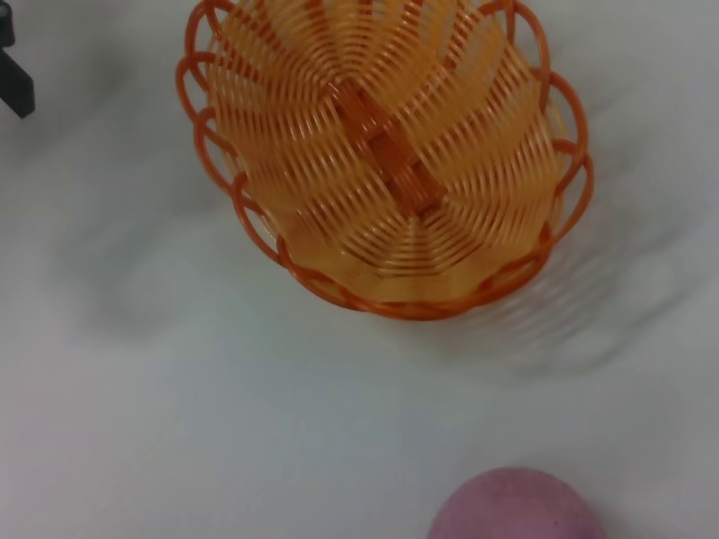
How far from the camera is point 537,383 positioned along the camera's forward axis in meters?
0.231

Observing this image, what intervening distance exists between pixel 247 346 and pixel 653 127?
17.4 centimetres

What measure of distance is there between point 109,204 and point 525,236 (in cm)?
17.9

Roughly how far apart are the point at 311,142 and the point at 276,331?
0.253 feet

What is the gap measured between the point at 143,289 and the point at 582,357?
6.71 inches

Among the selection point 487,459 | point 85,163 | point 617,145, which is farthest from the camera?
point 85,163

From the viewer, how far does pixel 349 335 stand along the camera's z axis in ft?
0.823

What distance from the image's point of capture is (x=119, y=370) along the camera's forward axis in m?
0.264

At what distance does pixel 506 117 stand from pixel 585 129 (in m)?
0.031

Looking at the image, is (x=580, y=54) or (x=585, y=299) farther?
(x=580, y=54)

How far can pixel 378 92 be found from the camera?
27.8 cm

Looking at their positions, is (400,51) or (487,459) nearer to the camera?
(487,459)

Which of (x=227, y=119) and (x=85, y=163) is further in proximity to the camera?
(x=85, y=163)

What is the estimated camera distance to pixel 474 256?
23.8 cm

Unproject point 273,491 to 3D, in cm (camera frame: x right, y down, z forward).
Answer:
(-3.2, 7.6, 23.4)

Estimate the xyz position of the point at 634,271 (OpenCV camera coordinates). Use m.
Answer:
(0.094, 0.000, 0.240)

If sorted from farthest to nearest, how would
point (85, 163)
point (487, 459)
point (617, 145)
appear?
point (85, 163) > point (617, 145) > point (487, 459)

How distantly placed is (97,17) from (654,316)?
29.4 centimetres

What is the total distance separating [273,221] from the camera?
23.9cm

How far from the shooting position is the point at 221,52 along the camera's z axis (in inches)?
10.73

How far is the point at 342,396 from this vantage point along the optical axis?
0.242 m

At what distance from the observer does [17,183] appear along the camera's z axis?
0.310 m

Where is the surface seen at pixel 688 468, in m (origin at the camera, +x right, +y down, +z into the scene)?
(0.100, 0.061, 0.213)
